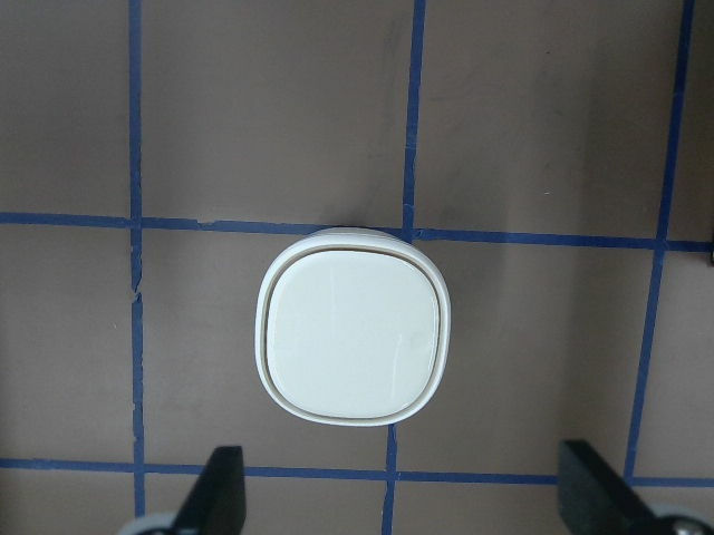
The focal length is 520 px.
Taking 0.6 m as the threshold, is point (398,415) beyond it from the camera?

No.

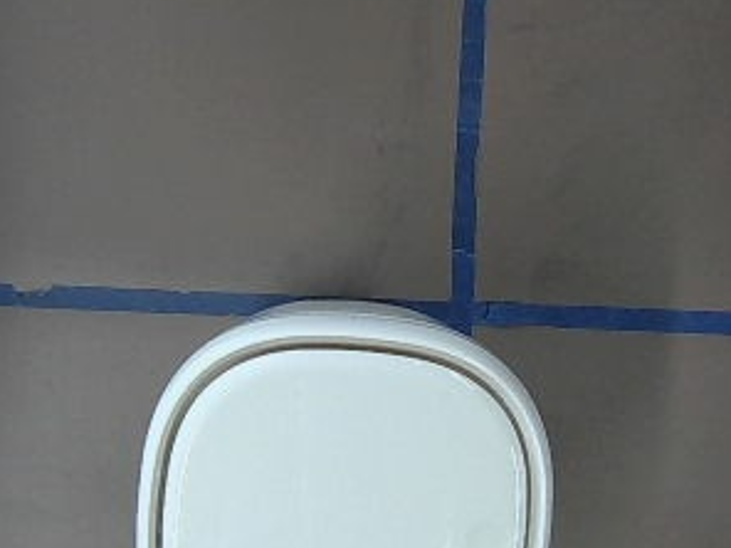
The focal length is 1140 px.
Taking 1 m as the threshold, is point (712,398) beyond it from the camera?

No.

